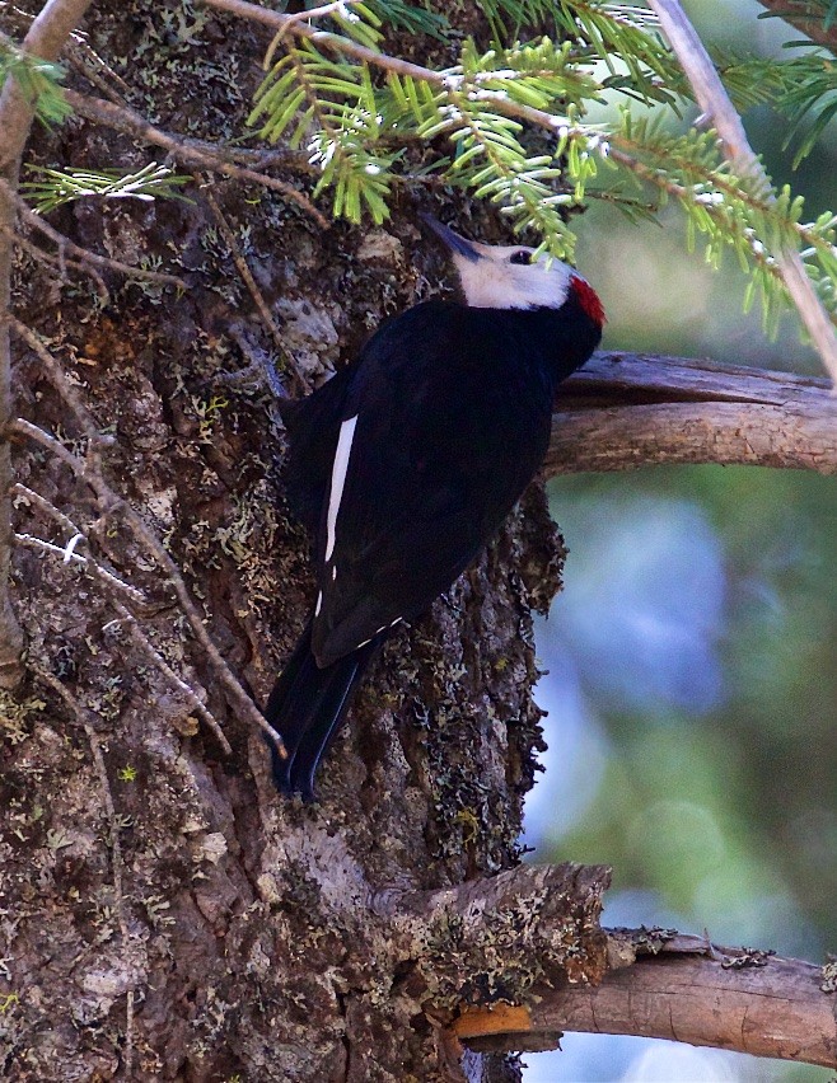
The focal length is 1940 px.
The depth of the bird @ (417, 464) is 76.1 centimetres.
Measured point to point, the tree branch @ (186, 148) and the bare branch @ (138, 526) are 12.7 centimetres apart.
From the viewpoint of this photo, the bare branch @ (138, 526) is 56.1 centimetres away.
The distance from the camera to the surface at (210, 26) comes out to 79.3 centimetres.
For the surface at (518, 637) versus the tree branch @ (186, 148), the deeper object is the surface at (518, 637).
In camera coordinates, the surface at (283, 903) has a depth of 69.8 centimetres.
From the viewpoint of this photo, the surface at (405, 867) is 72.7 centimetres away.
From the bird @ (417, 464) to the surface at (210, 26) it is 20.2 centimetres.
